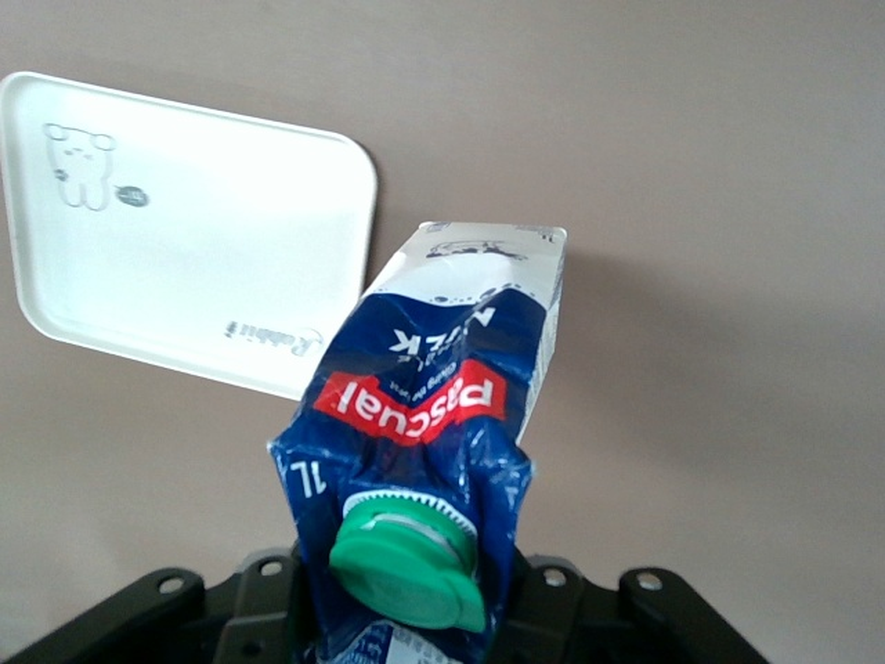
The green cap at (404, 559) has a depth from the camera of 0.105m.
